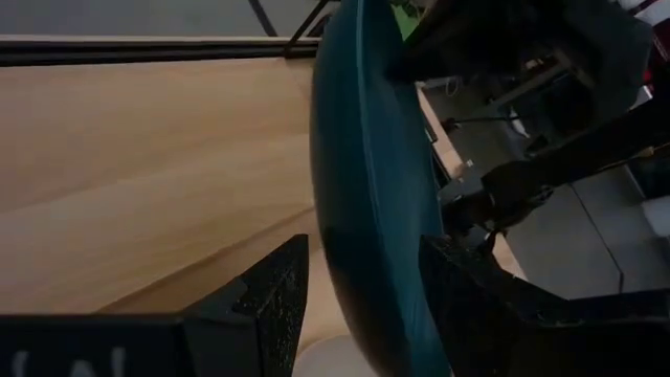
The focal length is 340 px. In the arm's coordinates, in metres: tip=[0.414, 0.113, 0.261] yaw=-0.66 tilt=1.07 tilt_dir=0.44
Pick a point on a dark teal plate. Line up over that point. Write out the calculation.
Dark teal plate: at (373, 199)
Going straight down, the gripper lands at: (368, 250)
Gap right in the image ≈ -0.007 m
Gap up in the image ≈ 0.012 m
Image right, in the arm's axes = (cos(yaw), sin(yaw)) = (cos(-0.66), sin(-0.66)) = (0.790, -0.613)
Image up, in the arm's axes = (-sin(yaw), cos(yaw)) = (0.613, 0.790)
Move = gap right × image right + gap up × image up = -0.007 × (0.790, -0.613) + 0.012 × (0.613, 0.790) = (0.002, 0.014) m
Goal = tip + move = (0.414, 0.113) + (0.002, 0.014) = (0.416, 0.127) m
Distance to move = √(0.002² + 0.014²) = 0.014 m
Lined up before moving (within 0.02 m)? 0.014 < 0.02, so yes
